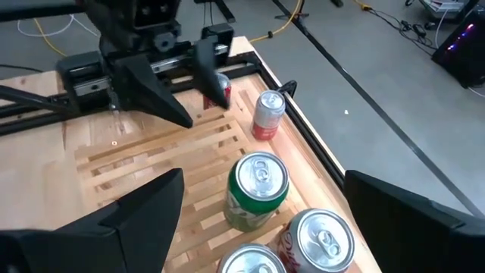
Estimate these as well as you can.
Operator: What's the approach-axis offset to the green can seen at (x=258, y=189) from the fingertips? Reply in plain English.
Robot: To be level with the green can seen at (x=258, y=189), the gripper must still advance 11.2 cm.
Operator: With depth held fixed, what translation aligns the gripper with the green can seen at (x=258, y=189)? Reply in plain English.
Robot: The gripper is lined up with the green can seen at (x=258, y=189) once it moves 0.0 cm left and 7.9 cm down.
